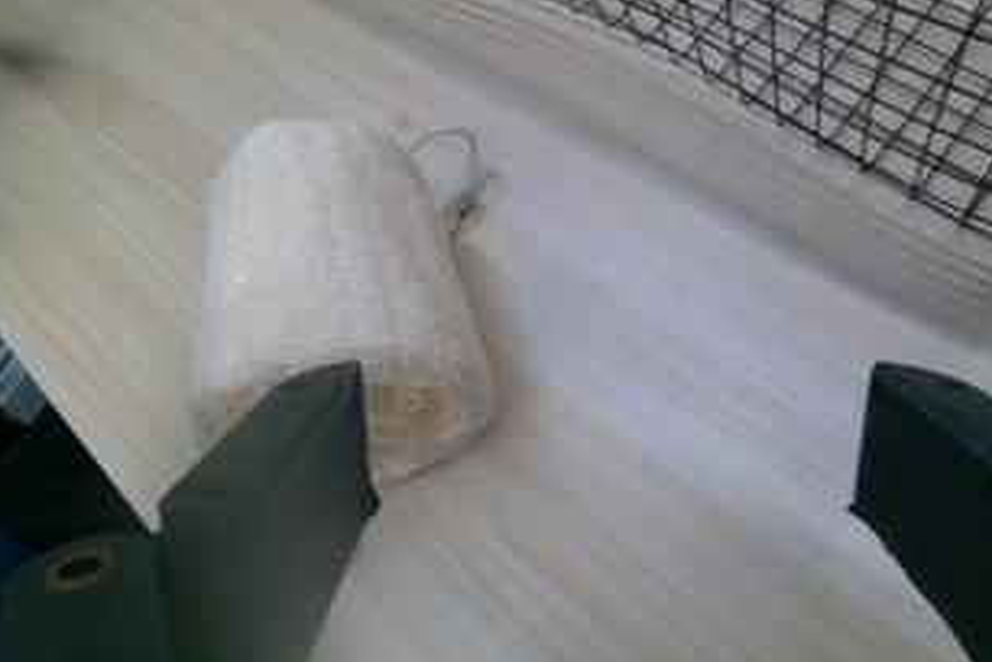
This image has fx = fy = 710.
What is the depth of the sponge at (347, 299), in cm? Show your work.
Real size ~ 5.8 cm
Edges: (204, 287), (469, 311)
Size in the image = sqrt((469 - 204)**2 + (311 - 287)**2) = 266 px
Depth = focal length * real size / size in the image = 710 * 5.8 / 266 = 15.5 cm
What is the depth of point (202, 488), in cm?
6.9
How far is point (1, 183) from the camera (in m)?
0.298
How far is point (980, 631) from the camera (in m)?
0.075
